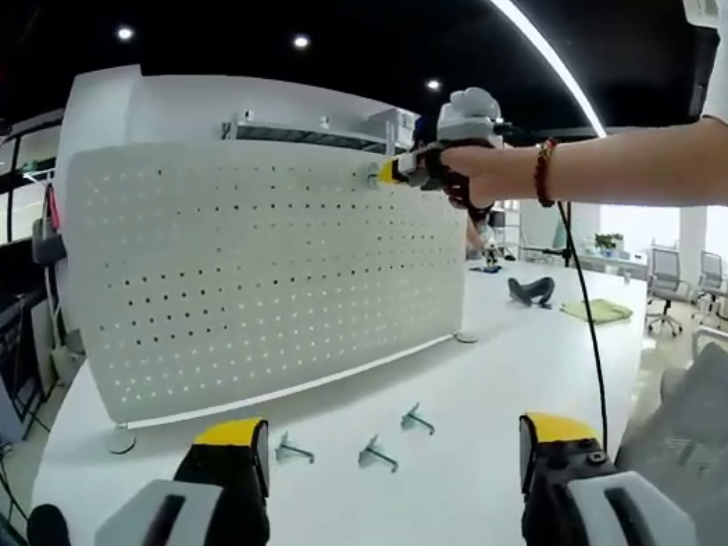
Between the spot at pixel (321, 460) and the spot at pixel (475, 299), the one that lies farther from the camera is the spot at pixel (475, 299).
The distance between the lens and the spot at pixel (222, 246) is 35 cm.
From the viewpoint of this photo, the spot at pixel (466, 110) is 29 cm away.
The spot at pixel (328, 282) lies at a distance from the spot at pixel (321, 460) of about 25 cm.
Comparing the spot at pixel (328, 282) and the spot at pixel (279, 114), the smaller distance from the camera belongs to the spot at pixel (328, 282).
The range from the camera to the spot at pixel (217, 445) is 8 cm.
